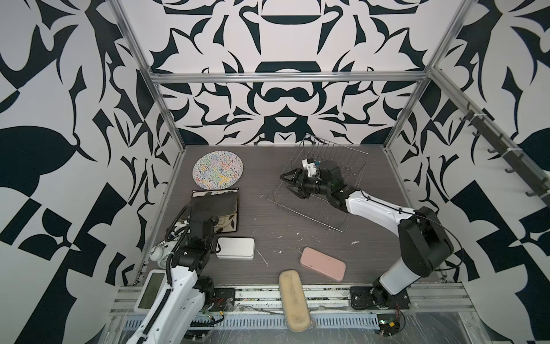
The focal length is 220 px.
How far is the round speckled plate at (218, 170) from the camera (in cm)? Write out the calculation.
Edge pixels: (192, 170), (243, 170)
True size ≈ 26.3 cm
Apparent size = 243 - 192 = 51 px
Distance from the camera = focal length × true size / apparent size = 220 × 26.3 / 51 = 113.5 cm
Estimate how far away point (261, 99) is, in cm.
107.1
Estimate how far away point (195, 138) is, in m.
1.24
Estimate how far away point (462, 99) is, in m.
0.76
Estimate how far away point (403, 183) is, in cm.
114.5
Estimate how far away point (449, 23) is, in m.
0.82
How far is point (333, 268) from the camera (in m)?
0.80
